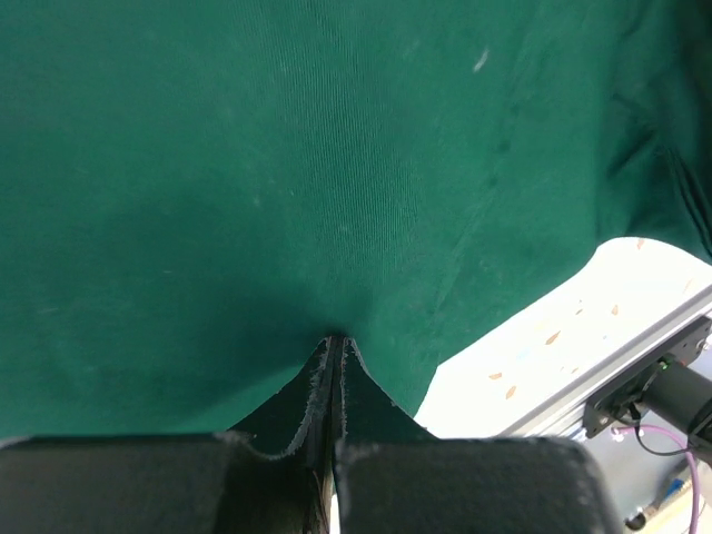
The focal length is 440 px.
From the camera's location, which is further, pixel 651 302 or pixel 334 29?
pixel 651 302

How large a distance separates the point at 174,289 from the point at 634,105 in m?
0.212

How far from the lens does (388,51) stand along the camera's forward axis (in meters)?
0.128

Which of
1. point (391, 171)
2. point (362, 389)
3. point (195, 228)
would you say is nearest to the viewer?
point (362, 389)

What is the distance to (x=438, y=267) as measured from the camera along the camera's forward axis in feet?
0.584

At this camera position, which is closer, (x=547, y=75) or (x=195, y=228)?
(x=195, y=228)

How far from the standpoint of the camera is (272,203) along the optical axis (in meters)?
0.133

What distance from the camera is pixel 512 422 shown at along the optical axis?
398mm

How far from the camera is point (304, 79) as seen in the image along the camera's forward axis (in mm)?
120

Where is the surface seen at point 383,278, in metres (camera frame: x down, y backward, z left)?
(0.003, -0.164, -0.008)

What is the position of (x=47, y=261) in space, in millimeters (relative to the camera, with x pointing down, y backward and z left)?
(-2, -109, 81)

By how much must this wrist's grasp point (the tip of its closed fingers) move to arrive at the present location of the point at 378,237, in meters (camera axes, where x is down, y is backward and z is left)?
(-0.036, -0.007, -0.014)

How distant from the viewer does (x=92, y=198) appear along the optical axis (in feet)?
0.358

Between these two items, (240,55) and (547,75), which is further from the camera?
(547,75)

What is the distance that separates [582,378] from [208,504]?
47.1 centimetres

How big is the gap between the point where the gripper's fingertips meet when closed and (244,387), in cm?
4.2

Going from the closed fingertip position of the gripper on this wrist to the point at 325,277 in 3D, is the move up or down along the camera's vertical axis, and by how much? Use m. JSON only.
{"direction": "up", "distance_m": 0.022}

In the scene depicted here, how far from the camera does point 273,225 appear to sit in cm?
13.6

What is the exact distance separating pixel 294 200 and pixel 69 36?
0.219 ft

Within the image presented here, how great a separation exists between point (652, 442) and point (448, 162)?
2.235ft

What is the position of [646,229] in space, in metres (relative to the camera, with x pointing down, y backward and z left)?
(-0.022, -0.231, -0.153)

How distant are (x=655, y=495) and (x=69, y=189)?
108.4 centimetres

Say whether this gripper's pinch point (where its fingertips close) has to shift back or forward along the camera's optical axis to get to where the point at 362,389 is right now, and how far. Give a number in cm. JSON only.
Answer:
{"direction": "back", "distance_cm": 5.1}

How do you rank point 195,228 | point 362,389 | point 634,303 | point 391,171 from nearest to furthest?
point 362,389, point 195,228, point 391,171, point 634,303

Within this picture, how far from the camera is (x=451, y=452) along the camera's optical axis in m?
0.033

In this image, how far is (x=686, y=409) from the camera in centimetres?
44.3

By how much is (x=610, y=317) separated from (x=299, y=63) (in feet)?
1.263
